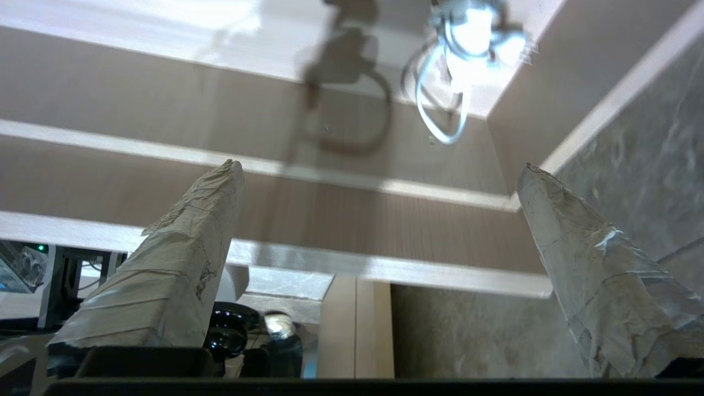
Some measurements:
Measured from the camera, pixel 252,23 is 32.8 centimeters away.
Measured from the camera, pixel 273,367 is 131.8 centimeters away.
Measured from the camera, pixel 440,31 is 32.5 centimeters away.
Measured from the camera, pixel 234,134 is 33.0 centimeters away.
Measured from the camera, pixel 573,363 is 37.9 centimeters away.
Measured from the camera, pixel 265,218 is 29.6 centimeters away.
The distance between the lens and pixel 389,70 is 36.7 centimeters.
